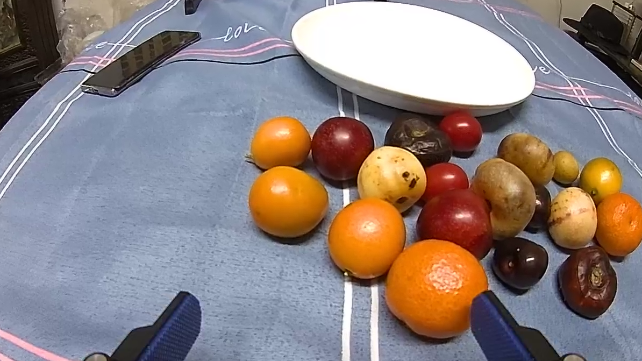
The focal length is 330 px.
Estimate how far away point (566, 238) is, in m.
0.167
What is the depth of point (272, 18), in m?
0.404
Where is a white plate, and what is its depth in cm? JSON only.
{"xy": [398, 55], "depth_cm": 33.3}
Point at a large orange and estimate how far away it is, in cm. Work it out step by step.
Location: (287, 200)
Edge pixels: (251, 185), (321, 220)
Apparent span = sqrt((321 - 251)^2 + (220 - 185)^2) = 78 px
True span ≈ 3.9 cm
Depth = focal length * true span / apparent span = 330 * 3.9 / 78 = 16.5 cm
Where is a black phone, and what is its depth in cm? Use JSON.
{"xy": [126, 69], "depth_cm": 30.2}
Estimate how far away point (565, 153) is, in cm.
21.5
